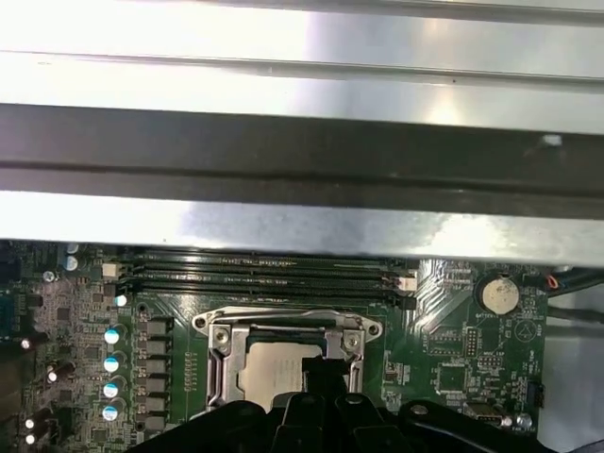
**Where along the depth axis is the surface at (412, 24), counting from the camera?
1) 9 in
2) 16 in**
1)

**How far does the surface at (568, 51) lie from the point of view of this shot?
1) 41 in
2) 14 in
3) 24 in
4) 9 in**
4)

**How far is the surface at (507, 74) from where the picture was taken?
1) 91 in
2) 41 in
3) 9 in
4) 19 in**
3)

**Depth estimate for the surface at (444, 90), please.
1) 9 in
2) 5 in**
1)

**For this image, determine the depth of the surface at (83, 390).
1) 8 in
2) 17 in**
1)

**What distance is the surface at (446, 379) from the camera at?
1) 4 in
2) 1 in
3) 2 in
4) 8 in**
4)

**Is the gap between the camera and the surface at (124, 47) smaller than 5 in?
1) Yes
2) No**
2)

